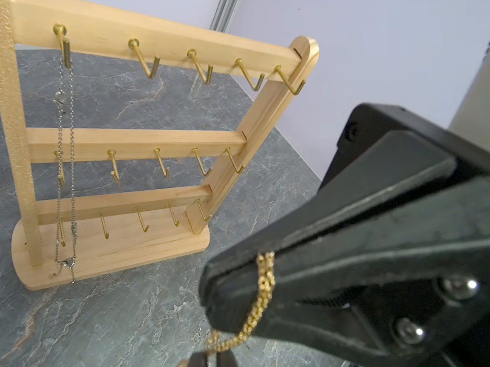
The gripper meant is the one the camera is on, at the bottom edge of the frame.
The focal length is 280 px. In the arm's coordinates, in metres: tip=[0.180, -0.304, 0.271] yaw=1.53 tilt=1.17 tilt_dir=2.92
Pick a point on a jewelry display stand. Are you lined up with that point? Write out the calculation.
Jewelry display stand: pixel (132, 140)
Where the gripper would land, going straight down: (206, 366)
Offset right in the picture: about -0.040 m
Offset up in the picture: about 0.172 m
Picture right, in the arm's axes = (cos(yaw), sin(yaw)) = (cos(1.53), sin(1.53)) = (0.041, 0.999)
Picture up, in the arm's axes = (-sin(yaw), cos(yaw)) = (-0.999, 0.041)
Move = offset right * picture right + offset up * picture up = -0.040 * (0.041, 0.999) + 0.172 * (-0.999, 0.041) = (-0.173, -0.033) m
New position = tip + move = (0.180, -0.304) + (-0.173, -0.033) = (0.007, -0.337) m
Distance to move = sqrt((-0.173)^2 + (-0.033)^2) = 0.176 m
Lined up (within 0.02 m)? 0.176 >= 0.02, so no
